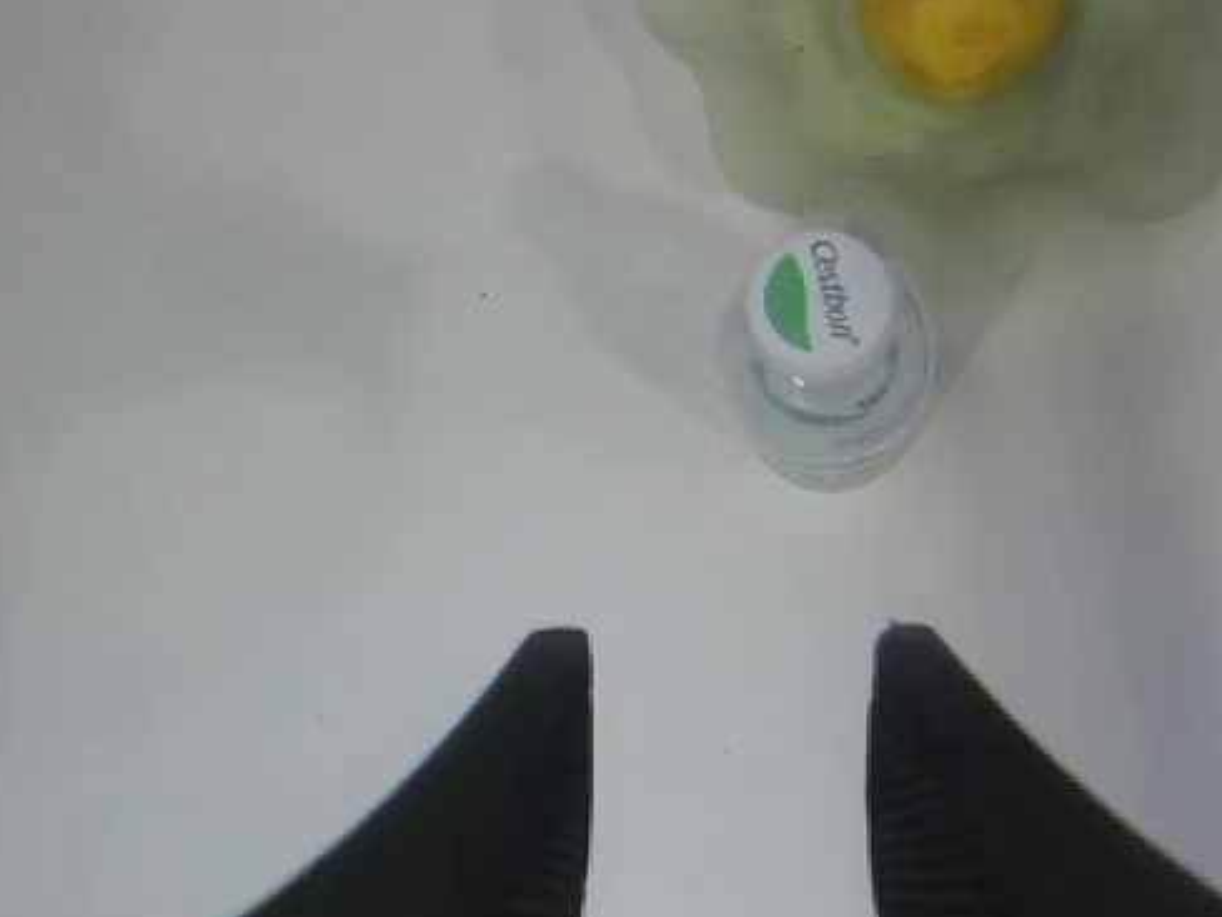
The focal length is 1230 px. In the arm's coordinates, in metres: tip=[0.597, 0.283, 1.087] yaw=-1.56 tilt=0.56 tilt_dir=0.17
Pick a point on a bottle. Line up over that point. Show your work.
Bottle: pixel (830, 352)
Where the gripper would land: (802, 645)
Gap right in the image ≈ 0.011 m
Gap up in the image ≈ 0.065 m
Image right, in the arm's axes = (cos(yaw), sin(yaw)) = (cos(-1.56), sin(-1.56)) = (0.011, -1.000)
Image up, in the arm's axes = (-sin(yaw), cos(yaw)) = (1.000, 0.011)
Move = gap right × image right + gap up × image up = 0.011 × (0.011, -1.000) + 0.065 × (1.000, 0.011) = (0.065, -0.010) m
Target = tip + move = (0.597, 0.283) + (0.065, -0.010) = (0.662, 0.273) m
Distance to move = √(0.065² + (-0.010)²) = 0.066 m
Lined up already (within 0.02 m)? 0.066 ≥ 0.02, so no
